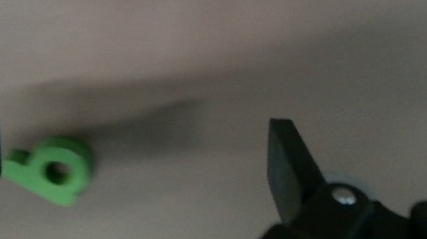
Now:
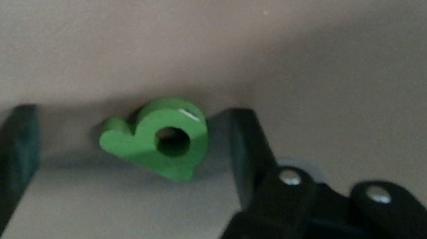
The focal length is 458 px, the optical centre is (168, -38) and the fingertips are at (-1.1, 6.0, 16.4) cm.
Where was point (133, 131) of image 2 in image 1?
[27, 163]
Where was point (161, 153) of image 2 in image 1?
[48, 181]
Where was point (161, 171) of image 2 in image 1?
[49, 196]
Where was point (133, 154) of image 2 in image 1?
[26, 181]
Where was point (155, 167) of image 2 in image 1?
[44, 192]
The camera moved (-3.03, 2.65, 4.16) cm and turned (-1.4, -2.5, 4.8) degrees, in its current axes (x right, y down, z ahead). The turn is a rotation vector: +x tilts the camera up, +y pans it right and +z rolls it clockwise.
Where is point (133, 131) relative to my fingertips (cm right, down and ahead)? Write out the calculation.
In image 1: (27, 163)
Lens distortion: small
Without the rotation = (27, 163) rotated by (1.4, 2.5, -4.8) degrees = (66, 158)
Parallax in x = 66 - 133 = -67 px
Pixels from centre = 66 - 168 = -102 px
Depth = (focal length × move right - pixels from centre × move ahead) / parallax = (458 × (-3.03) - (-102) × 4.16) / (-67) = (-1387.74 - (-424.32)) / (-67) = -963.42 / (-67) = 14.4 cm
Right of the camera = (x - centre x) × depth / focal length = (133 - 168) × 14.4 / 458 = -1.1 cm
Down from the camera = (y - centre y) × depth / focal length = (131 - (-38)) × 14.4 / 458 = 5.3 cm
Offset = (right, down, depth) - fingertips = (-1.1, 5.3, 14.4) - (-1.1, 6.0, 16.4) = (0.0, -0.7, -2.0) cm
Between the fingers? yes
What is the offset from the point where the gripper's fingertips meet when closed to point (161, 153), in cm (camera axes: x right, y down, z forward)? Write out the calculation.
In image 1: (48, 181)
Lens distortion: small
Without the rotation = (48, 181) rotated by (1.4, 2.5, -4.8) degrees = (88, 174)
Parallax in x = 88 - 161 = -73 px
Pixels from centre = 88 - 168 = -80 px
Depth = (focal length × move right - pixels from centre × move ahead) / parallax = (458 × (-3.03) - (-80) × 4.16) / (-73) = (-1387.74 - (-332.8)) / (-73) = -1054.94 / (-73) = 14.5 cm
Right of the camera = (x - centre x) × depth / focal length = (161 - 168) × 14.5 / 458 = -0.2 cm
Down from the camera = (y - centre y) × depth / focal length = (153 - (-38)) × 14.5 / 458 = 6.0 cm
Offset = (right, down, depth) - fingertips = (-0.2, 6.0, 14.5) - (-1.1, 6.0, 16.4) = (0.9, 0.0, -1.9) cm
Between the fingers? yes
